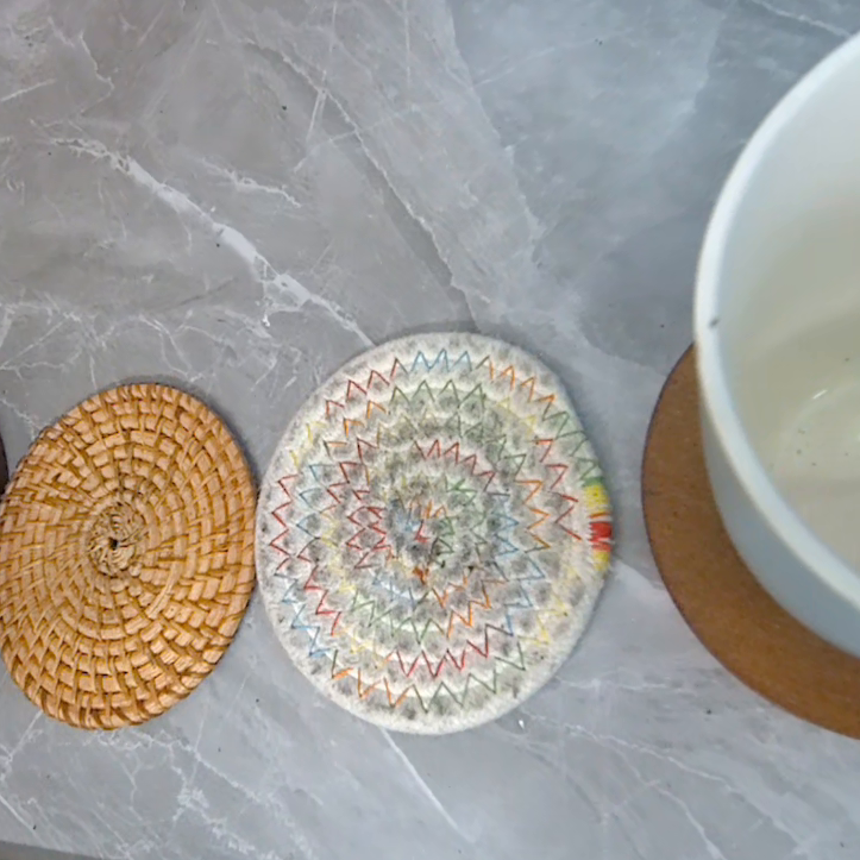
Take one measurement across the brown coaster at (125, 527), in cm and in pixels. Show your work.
Physical size ≈ 10.6 cm
Edges: (119, 727), (124, 387)
Size in the image = sqrt((124 - 119)^2 + (727 - 387)^2) = 340 px
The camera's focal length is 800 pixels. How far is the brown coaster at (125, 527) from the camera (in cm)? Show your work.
Depth = focal length * physical size / size in the image = 800 * 10.6 / 340 = 24.9 cm
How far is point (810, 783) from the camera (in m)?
0.185
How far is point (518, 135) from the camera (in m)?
0.250
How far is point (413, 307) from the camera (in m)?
0.250
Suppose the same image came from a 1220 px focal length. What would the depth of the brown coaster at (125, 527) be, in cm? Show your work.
Depth = focal length * physical size / size in the image = 1220 * 10.6 / 340 = 38.0 cm
